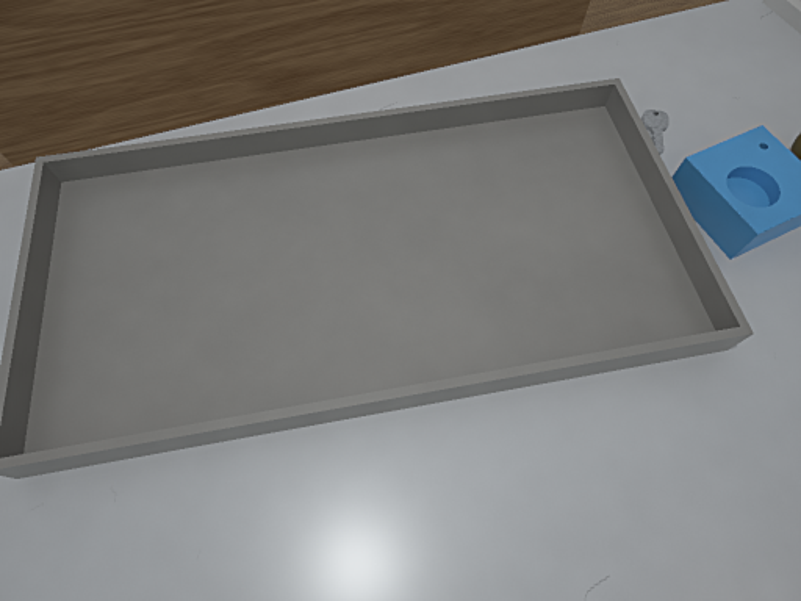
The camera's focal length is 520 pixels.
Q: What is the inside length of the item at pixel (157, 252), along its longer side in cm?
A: 39.2
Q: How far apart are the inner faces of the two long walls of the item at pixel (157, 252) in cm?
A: 19.1
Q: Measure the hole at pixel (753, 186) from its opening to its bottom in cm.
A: 1.1
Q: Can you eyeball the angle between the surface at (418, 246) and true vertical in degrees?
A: 90
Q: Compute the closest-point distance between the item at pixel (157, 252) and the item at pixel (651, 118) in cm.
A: 1.6
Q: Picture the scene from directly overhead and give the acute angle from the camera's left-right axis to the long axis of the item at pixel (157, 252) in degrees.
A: 10
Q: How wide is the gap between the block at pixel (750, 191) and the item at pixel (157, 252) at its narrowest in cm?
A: 1.2
